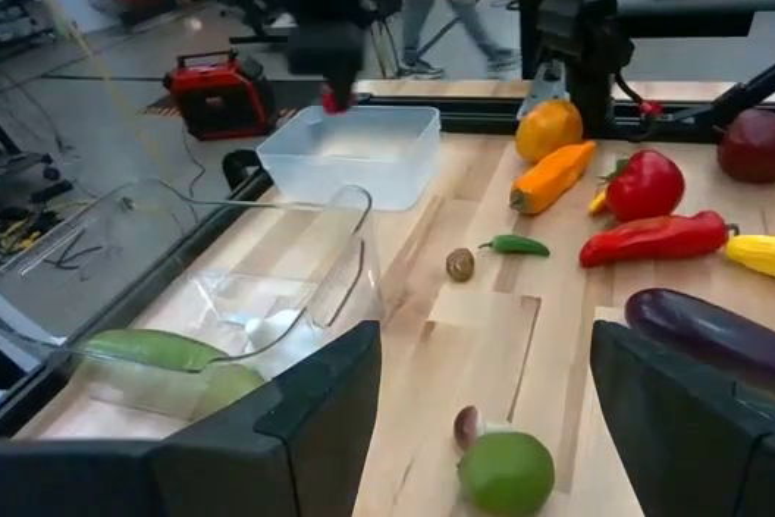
When you look at this picture and think about how far things are from the camera, which would you say is nearer, the small red pepper at (667, 237) or the fruit at (552, 125)? Use a full sentence. For the small red pepper at (667, 237) versus the fruit at (552, 125), closer to the camera is the small red pepper.
How long is the fruit at (552, 125) please? Use a full sentence. The estimated length of the fruit at (552, 125) is 7.9 cm.
What is the maximum extent of the small red pepper at (667, 237)? Use a full sentence. The span of the small red pepper at (667, 237) along its longest direction is 13.5 cm.
Looking at the picture, what's the actual width of the fruit at (552, 125)? Use a full sentence. Edge to edge, the fruit at (552, 125) spans 5.5 cm.
teleop here, will the small red pepper at (667, 237) fit between the pads at 7.6 cm open? Write 1 for yes and 0 for no. 1
